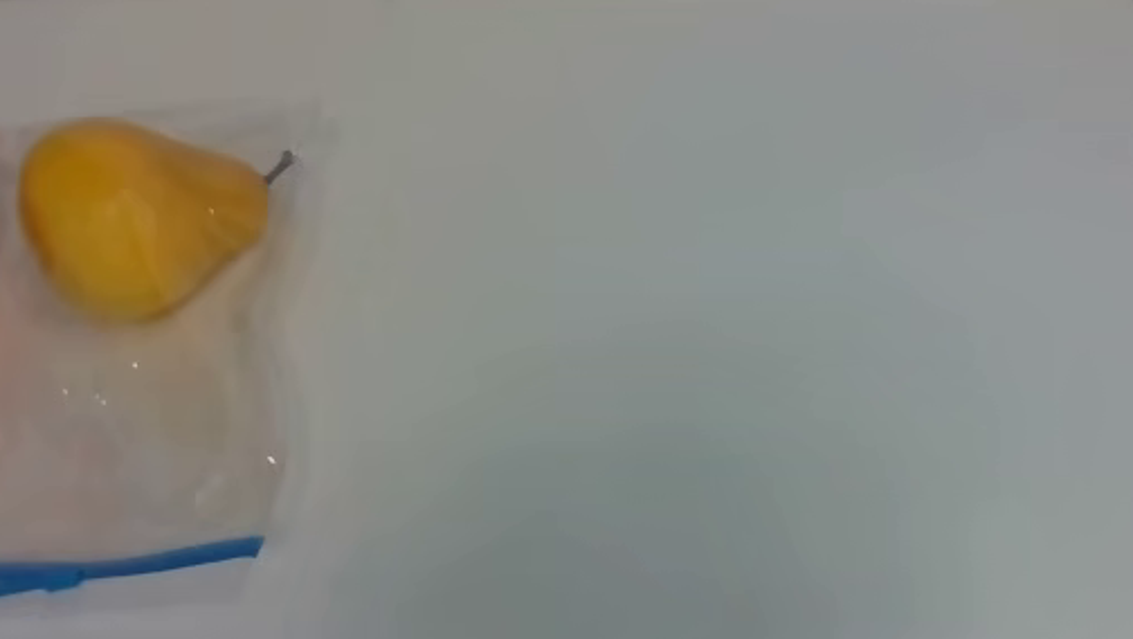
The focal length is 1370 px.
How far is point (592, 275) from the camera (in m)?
0.537
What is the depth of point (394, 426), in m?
0.492
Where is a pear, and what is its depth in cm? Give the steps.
Location: (140, 214)
Opposite edges: (19, 187), (232, 260)
Span in the image = √((232 - 19)² + (260 - 187)²) = 225 px
Physical span ≈ 8.0 cm
Depth = focal length · physical span / span in the image = 1370 · 8.0 / 225 = 48.7 cm
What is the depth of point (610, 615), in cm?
43.9
